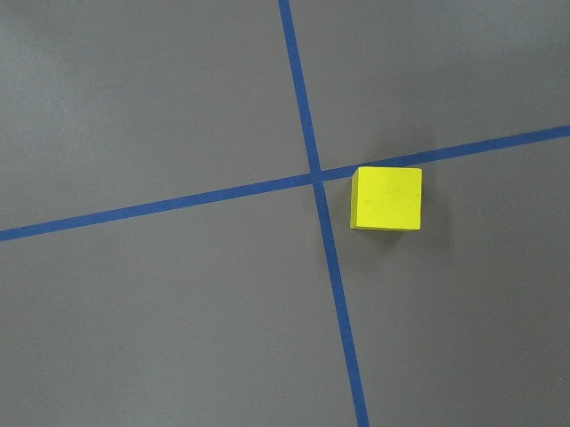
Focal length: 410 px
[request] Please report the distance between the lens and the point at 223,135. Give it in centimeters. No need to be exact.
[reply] 39 centimeters
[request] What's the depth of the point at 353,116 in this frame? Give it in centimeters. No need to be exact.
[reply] 38 centimeters
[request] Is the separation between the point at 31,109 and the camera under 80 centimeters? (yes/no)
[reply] Yes
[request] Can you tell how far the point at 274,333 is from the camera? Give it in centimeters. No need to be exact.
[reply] 38 centimeters
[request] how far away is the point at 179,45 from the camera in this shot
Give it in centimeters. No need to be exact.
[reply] 40 centimeters
